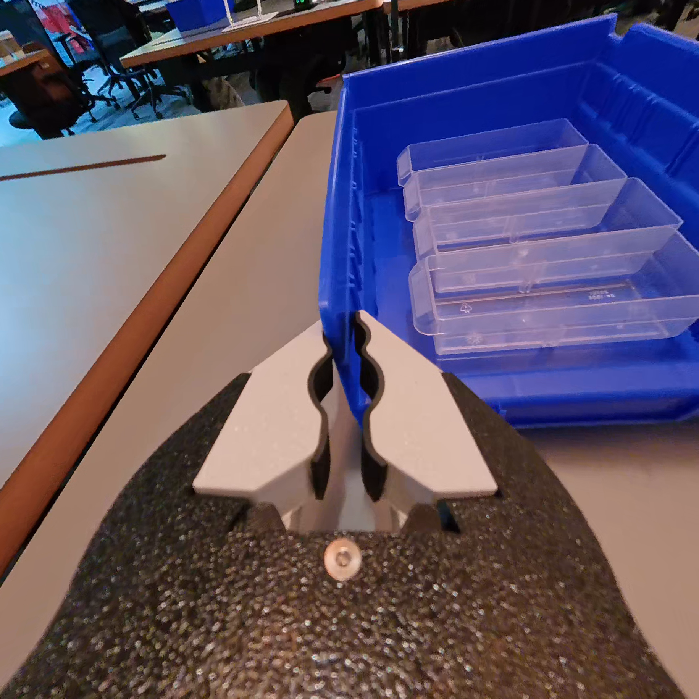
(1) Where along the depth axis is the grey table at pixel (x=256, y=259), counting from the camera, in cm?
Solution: 30.5 centimetres.
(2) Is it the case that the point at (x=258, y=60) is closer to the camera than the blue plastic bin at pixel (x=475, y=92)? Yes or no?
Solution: No.
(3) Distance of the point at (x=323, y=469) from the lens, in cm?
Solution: 7.5 centimetres.
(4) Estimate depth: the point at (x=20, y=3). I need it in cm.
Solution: 219.7 centimetres.
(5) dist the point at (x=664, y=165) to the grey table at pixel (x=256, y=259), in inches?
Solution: 12.5 inches.
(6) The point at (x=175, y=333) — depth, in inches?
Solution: 10.3 inches.
